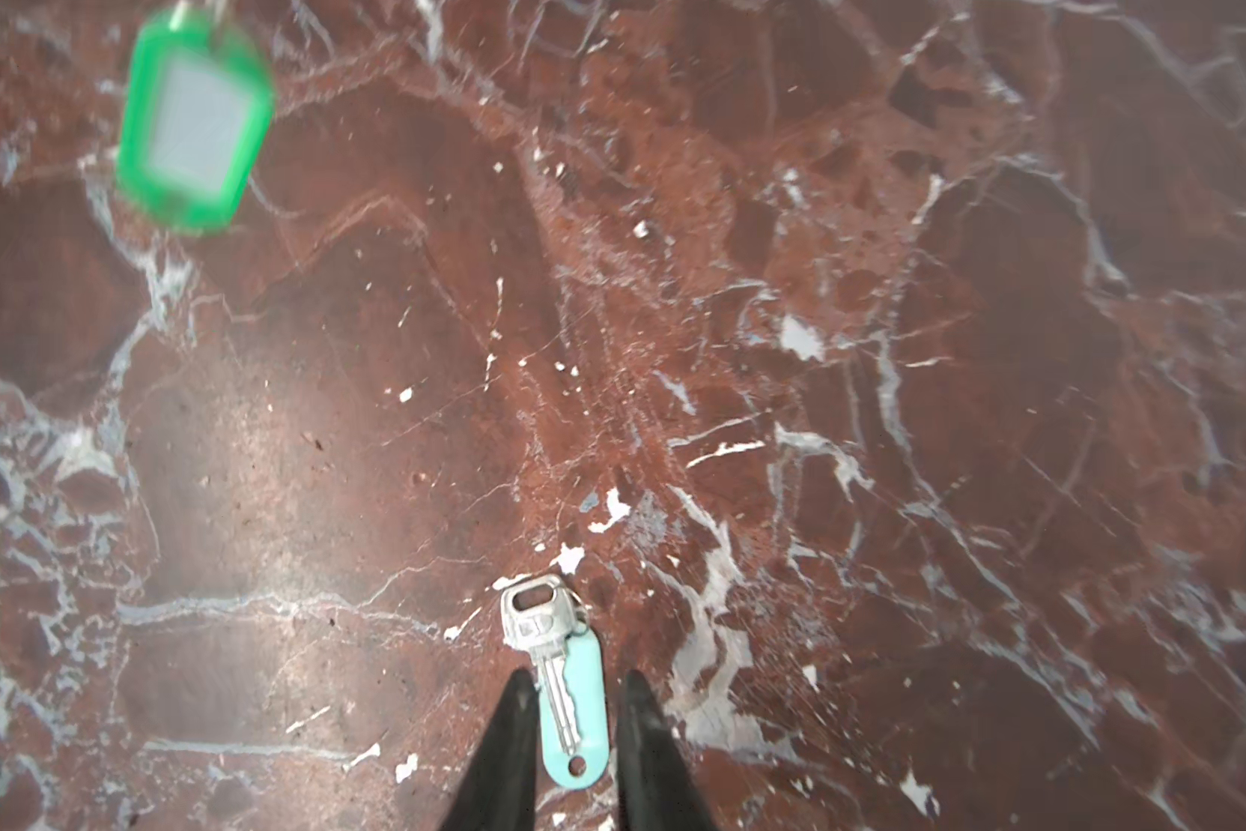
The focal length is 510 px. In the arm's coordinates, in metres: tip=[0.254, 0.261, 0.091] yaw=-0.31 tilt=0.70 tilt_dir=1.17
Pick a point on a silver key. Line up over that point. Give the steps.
Silver key: pixel (541, 626)
Going straight down, the gripper lands at: (546, 617)
Gap right in the image ≈ -0.001 m
Gap up in the image ≈ -0.003 m
Image right, in the arm's axes = (cos(yaw), sin(yaw)) = (cos(-0.31), sin(-0.31)) = (0.952, -0.305)
Image up, in the arm's axes = (-sin(yaw), cos(yaw)) = (0.305, 0.952)
Move = gap right × image right + gap up × image up = -0.001 × (0.952, -0.305) + (-0.003) × (0.305, 0.952) = (-0.002, -0.003) m
Target = tip + move = (0.254, 0.261) + (-0.002, -0.003) = (0.252, 0.258) m
Distance to move = √((-0.002)² + (-0.003)²) = 0.004 m
Lined up before moving (within 0.02 m)? 0.004 < 0.02, so yes
